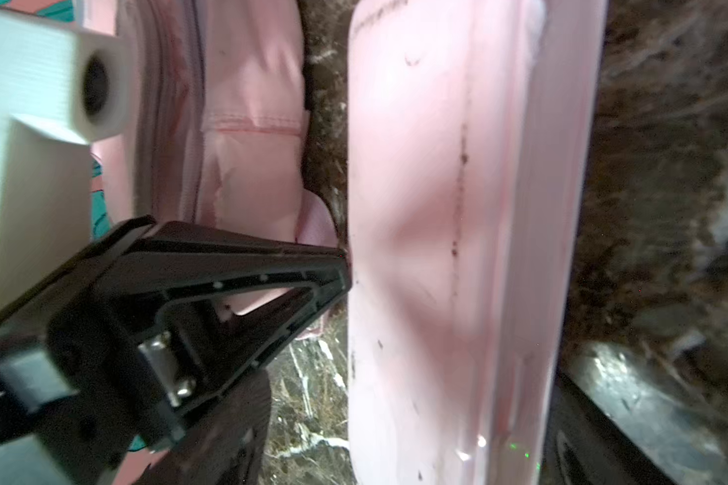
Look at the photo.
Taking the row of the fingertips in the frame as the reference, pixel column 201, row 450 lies below it.
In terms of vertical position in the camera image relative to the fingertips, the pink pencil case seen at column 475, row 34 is further up.
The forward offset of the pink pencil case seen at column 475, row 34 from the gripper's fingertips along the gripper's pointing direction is 1.2 centimeters.
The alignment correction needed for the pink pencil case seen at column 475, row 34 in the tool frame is 1.6 centimeters to the right and 8.5 centimeters up.
